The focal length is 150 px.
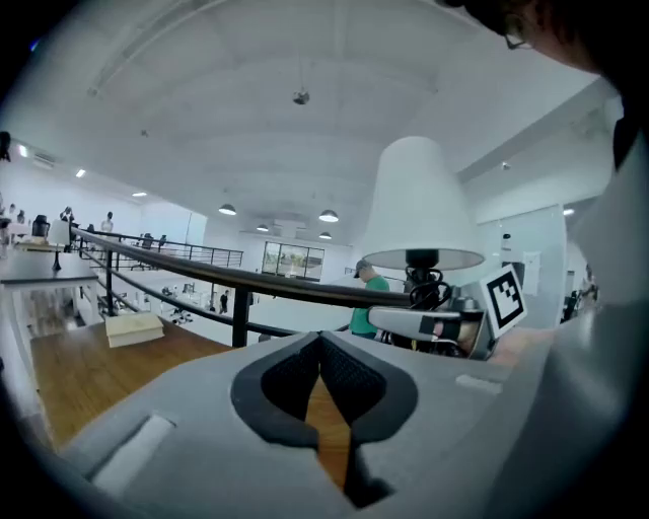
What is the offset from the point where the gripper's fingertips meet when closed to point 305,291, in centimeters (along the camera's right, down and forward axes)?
(-7.5, 8.2, 48.6)

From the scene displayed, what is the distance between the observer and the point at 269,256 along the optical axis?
22.253 feet

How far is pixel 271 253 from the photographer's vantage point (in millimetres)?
6780

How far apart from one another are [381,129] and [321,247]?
500.6cm

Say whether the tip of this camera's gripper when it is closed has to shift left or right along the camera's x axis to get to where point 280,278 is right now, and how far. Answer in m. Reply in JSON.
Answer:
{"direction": "left", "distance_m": 0.181}

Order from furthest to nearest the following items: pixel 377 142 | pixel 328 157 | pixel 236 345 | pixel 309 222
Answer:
1. pixel 309 222
2. pixel 328 157
3. pixel 377 142
4. pixel 236 345

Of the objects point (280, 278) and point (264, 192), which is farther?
point (264, 192)

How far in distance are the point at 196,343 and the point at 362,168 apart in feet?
14.117

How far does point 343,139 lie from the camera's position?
269.2cm

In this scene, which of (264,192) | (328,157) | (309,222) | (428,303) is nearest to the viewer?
(428,303)

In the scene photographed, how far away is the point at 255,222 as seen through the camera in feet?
21.077

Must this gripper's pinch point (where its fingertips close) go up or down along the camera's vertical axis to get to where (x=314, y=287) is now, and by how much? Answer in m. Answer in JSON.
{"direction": "down", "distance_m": 0.066}

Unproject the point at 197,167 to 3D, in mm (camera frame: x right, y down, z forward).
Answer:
(-3744, -2687, 3411)

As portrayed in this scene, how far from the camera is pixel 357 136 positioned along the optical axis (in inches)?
100.67

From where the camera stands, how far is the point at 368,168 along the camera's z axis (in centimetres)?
348.3

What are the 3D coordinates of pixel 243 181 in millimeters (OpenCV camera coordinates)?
(-2593, -2493, 4418)

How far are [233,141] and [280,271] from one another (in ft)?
17.172

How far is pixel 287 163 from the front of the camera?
11.851 ft

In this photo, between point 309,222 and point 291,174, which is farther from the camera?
point 309,222

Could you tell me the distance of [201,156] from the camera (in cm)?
309.8

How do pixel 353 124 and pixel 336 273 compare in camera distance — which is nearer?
pixel 353 124

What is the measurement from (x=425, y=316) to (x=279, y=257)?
22.825ft

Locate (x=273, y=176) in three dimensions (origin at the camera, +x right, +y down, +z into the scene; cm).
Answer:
(-149.8, -245.2, 421.3)

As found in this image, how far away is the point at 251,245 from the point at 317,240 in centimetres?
310.5

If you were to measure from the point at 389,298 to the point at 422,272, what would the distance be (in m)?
0.453

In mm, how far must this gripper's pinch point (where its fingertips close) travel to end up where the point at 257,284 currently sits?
558

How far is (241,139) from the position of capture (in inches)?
107.27
